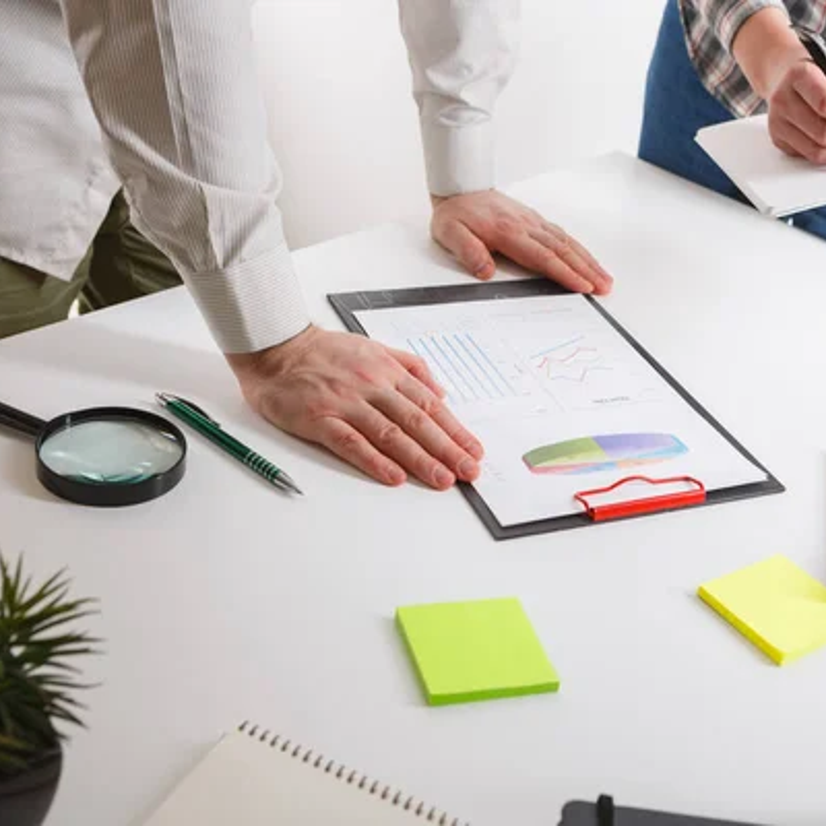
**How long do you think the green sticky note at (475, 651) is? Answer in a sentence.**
The longest measurement of the green sticky note at (475, 651) is around 8.6 cm.

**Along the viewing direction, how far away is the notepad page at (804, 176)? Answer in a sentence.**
The notepad page at (804, 176) appears at a camera distance of 138.0 cm.

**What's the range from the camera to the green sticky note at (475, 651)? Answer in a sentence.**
The depth at the green sticky note at (475, 651) is 92.0 cm.

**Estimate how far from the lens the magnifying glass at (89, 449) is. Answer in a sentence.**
Along the camera's viewing axis, the magnifying glass at (89, 449) is 101.4 cm out.

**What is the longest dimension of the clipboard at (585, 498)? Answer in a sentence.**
From one end to the other, the clipboard at (585, 498) is roughly 30.0 cm.

